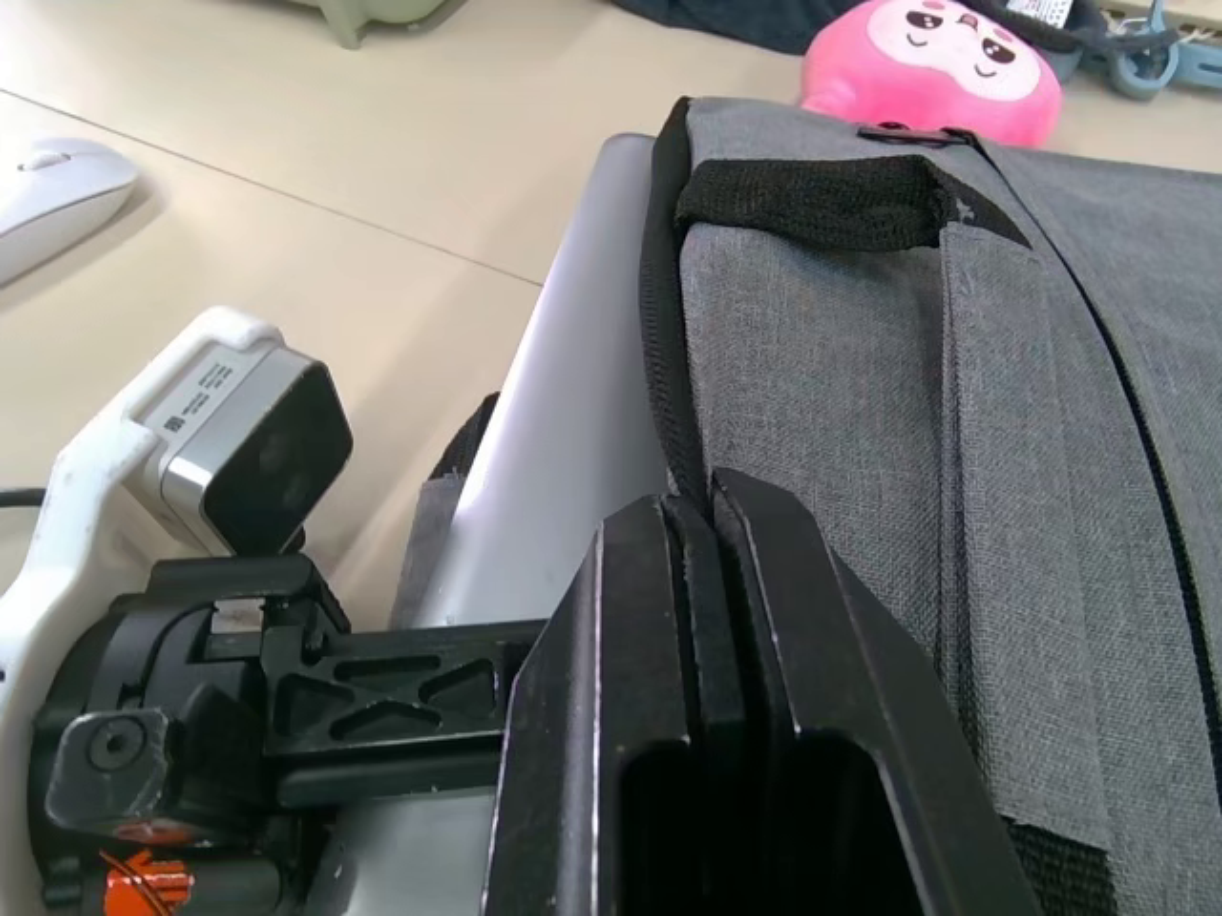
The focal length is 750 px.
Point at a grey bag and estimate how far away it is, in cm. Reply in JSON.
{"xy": [948, 334], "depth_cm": 11.8}
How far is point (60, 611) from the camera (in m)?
0.11
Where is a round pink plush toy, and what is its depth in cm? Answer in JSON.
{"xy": [927, 65], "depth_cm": 28.0}
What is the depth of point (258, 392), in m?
0.14
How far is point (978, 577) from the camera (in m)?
0.09
